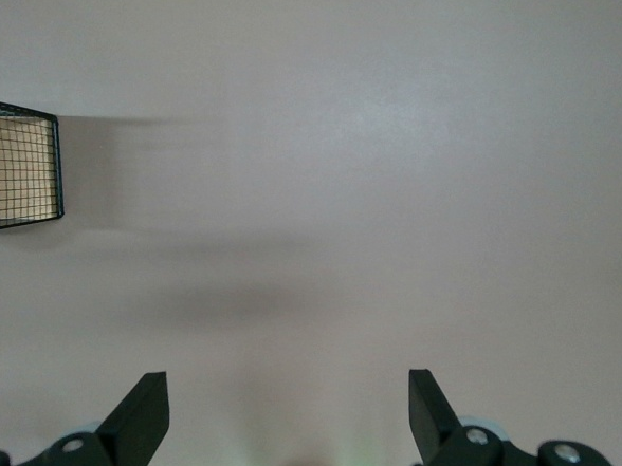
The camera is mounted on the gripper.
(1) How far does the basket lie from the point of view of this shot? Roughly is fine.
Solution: 59 cm.
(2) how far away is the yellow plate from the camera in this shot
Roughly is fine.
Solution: Yellow plate not visible.
